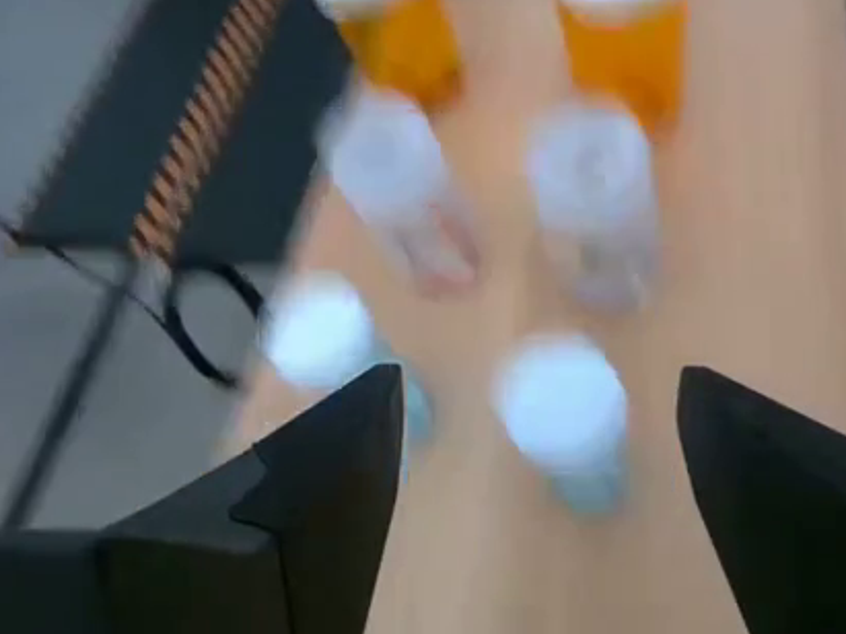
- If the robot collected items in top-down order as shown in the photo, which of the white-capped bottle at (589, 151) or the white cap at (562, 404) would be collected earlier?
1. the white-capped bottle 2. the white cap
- 1. the white-capped bottle
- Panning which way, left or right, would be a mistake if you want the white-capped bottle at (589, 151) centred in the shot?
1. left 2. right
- 1. left
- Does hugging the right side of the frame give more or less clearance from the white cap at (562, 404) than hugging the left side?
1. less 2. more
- 1. less
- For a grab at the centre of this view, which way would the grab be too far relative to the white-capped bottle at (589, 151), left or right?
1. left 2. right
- 1. left
